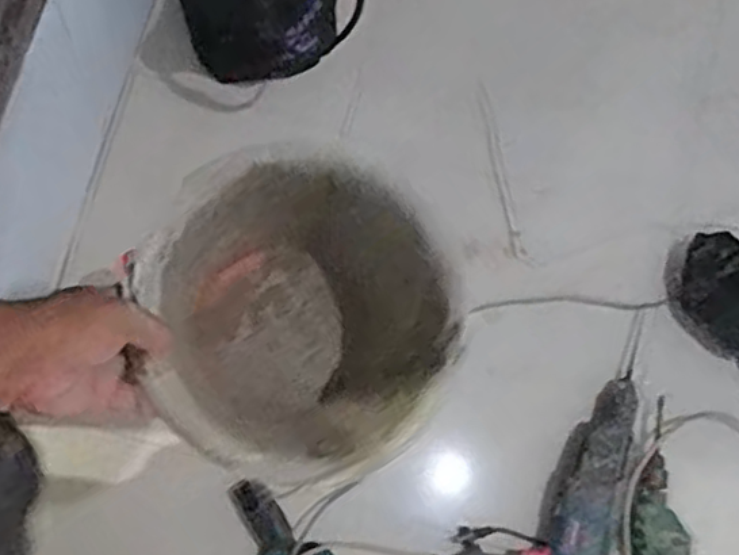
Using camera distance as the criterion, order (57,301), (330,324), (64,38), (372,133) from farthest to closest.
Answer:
(372,133) → (64,38) → (330,324) → (57,301)

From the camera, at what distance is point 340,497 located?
4.348 feet

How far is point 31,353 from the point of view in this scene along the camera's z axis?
1.666 feet

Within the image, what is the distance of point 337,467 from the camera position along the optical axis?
1320 millimetres

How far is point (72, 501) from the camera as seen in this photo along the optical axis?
1251 mm

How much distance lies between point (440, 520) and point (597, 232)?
57.3cm

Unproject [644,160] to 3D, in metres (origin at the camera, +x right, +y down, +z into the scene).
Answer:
(0.501, -0.213, 1.633)

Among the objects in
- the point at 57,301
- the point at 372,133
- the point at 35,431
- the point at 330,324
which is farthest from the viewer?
the point at 372,133

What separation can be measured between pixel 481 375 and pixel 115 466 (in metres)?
0.603

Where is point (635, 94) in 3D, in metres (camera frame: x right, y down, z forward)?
(0.497, -0.344, 1.683)

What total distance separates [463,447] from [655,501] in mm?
301

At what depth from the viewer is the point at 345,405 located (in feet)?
2.481

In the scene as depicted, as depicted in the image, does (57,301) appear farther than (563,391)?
No

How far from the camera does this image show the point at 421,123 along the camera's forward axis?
1553 mm

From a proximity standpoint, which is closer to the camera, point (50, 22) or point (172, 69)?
point (50, 22)

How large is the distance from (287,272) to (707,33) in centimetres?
120.6

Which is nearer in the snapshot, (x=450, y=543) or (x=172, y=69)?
(x=450, y=543)

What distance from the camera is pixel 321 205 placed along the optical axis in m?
0.795

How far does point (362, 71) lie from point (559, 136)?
0.388m

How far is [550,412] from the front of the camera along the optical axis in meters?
1.393

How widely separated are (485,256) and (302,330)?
0.713m

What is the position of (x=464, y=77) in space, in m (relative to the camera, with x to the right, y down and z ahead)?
(0.172, -0.368, 1.616)

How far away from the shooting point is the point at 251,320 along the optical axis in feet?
2.523
